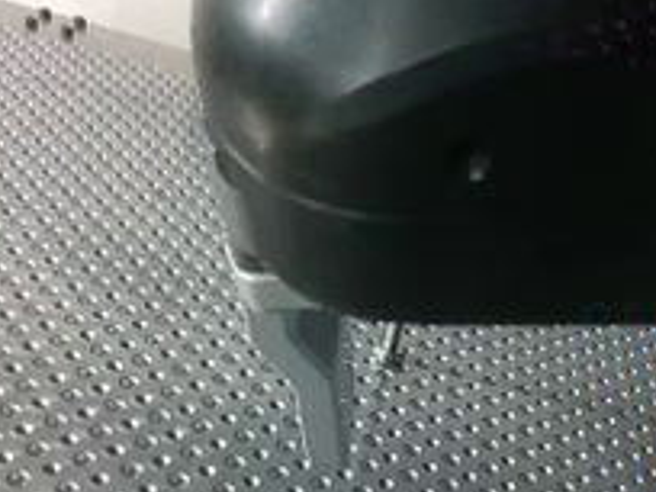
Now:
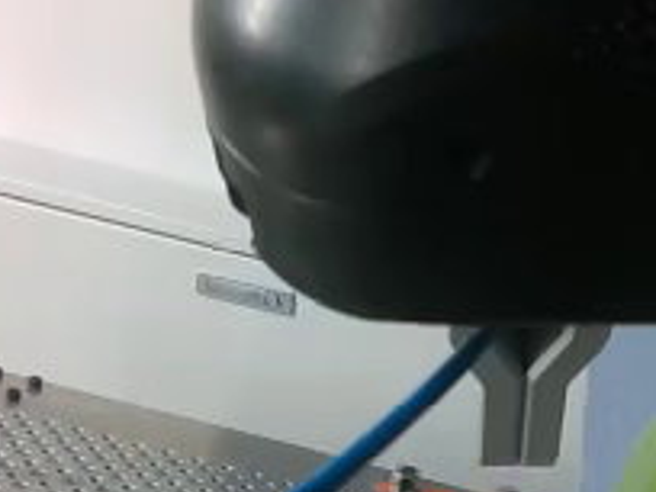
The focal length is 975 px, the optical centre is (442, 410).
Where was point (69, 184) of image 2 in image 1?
out of view
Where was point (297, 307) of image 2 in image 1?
out of view
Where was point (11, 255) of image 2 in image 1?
out of view
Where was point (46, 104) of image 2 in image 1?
out of view
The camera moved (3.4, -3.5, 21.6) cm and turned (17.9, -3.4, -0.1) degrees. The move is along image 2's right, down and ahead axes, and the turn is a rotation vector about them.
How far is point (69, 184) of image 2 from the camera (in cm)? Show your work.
Match in image 1: out of view, so can't triangulate
Estimated depth ≈ 117.7 cm
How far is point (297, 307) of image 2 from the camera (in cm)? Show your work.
Match in image 1: out of view, so can't triangulate
Estimated depth ≈ 115.6 cm
